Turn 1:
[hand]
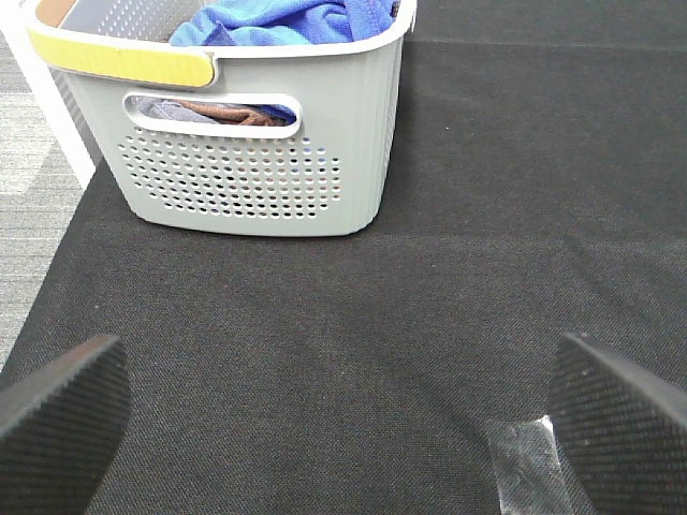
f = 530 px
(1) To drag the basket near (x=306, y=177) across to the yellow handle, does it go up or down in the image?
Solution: up
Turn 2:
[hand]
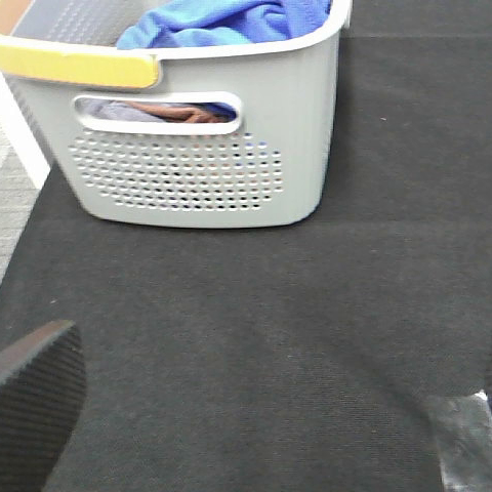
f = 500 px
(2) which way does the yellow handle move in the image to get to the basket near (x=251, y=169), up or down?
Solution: down
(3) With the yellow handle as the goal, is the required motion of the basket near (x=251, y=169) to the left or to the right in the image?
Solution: left
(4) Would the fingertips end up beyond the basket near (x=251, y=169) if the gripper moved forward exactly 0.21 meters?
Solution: nope
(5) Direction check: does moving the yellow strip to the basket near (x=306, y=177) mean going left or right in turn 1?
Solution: right
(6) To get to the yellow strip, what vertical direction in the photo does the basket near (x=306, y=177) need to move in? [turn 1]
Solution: up
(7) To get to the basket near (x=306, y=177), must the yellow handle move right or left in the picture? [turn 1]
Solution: right
